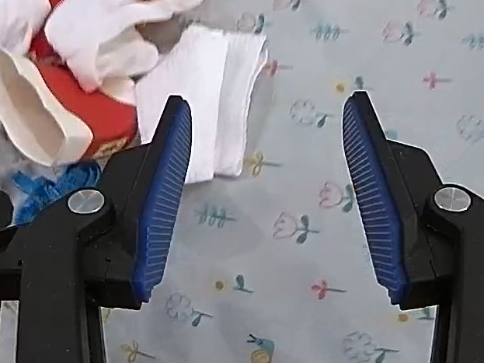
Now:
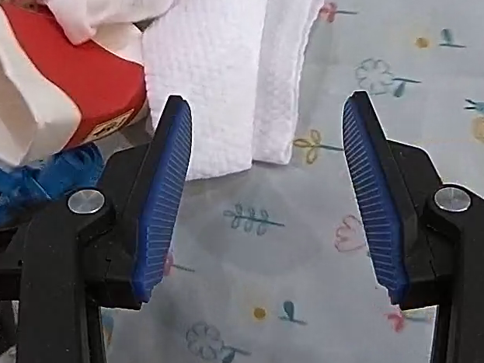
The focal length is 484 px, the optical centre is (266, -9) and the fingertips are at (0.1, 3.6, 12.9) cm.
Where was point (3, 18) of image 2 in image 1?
[36, 71]
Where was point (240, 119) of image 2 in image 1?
[205, 143]
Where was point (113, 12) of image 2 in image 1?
[114, 69]
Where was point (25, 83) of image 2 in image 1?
[57, 113]
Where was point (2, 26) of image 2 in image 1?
[37, 76]
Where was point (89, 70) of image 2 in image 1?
[98, 108]
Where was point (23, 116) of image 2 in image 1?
[54, 135]
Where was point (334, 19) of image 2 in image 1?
[275, 72]
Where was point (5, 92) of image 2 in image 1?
[39, 122]
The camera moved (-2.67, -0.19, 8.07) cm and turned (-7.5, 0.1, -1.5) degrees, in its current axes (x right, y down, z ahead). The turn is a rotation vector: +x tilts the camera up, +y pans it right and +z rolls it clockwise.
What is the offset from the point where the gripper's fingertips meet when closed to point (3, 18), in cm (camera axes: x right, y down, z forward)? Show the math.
In image 1: (36, 71)
Lens distortion: large, but it has little effect on this depth
With the camera's turn undone = (36, 71) rotated by (7.5, -0.1, 1.5) degrees = (37, 1)
Shift in x = 37 - 3 = 34 px
Pixels from centre = 37 - 266 = -229 px
Depth = (focal length × move right - pixels from centre × move ahead) / shift = (484 × (-2.67) - (-229) × 8.07) / 34 = (-1292.28 - (-1848.03)) / 34 = 555.75 / 34 = 16.3 cm
Right of the camera ≈ -9.9 cm
Down from the camera ≈ 1.0 cm
Offset = (right, down, depth) - fingertips = (-9.9, 1.0, 16.3) - (0.1, 3.6, 12.9) = (-10.0, -2.6, 3.4) cm
Would closing now pinch that exact spot? no
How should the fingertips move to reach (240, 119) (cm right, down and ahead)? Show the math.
In image 1: (205, 143)
Lens distortion: too large to triangulate
Estimated depth ≈ 19.6 cm
Right of the camera = (x - centre x) × depth / focal length = (240 - 266) × 19.6 / 484 = -1.1 cm
Down from the camera = (y - centre y) × depth / focal length = (119 - (-9)) × 19.6 / 484 = 5.2 cm
Offset = (right, down, depth) - fingertips = (-1.1, 5.2, 19.6) - (0.1, 3.6, 12.9) = (-1.2, 1.6, 6.7) cm
Would closing now pinch that exact spot? no
